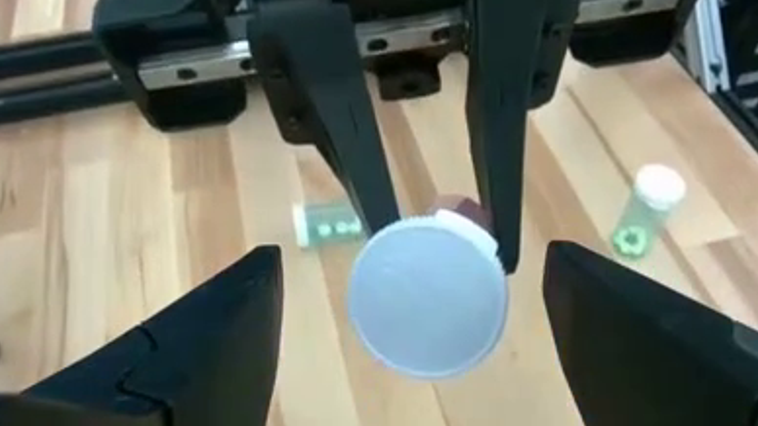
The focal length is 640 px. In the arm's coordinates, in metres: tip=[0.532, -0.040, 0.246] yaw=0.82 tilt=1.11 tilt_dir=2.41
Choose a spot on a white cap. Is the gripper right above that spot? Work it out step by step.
White cap: pixel (428, 290)
Going straight down, the gripper lands at: (412, 272)
Gap right in the image ≈ 0.003 m
Gap up in the image ≈ -0.006 m
Image right, in the arm's axes = (cos(yaw), sin(yaw)) = (cos(0.82), sin(0.82)) = (0.682, 0.731)
Image up, in the arm's axes = (-sin(yaw), cos(yaw)) = (-0.731, 0.682)
Move = gap right × image right + gap up × image up = 0.003 × (0.682, 0.731) + (-0.006) × (-0.731, 0.682) = (0.006, -0.002) m
Goal = tip + move = (0.532, -0.040) + (0.006, -0.002) = (0.538, -0.042) m
Distance to move = √(0.006² + (-0.002)²) = 0.006 m
Lined up (within 0.02 m)? 0.006 < 0.02, so yes
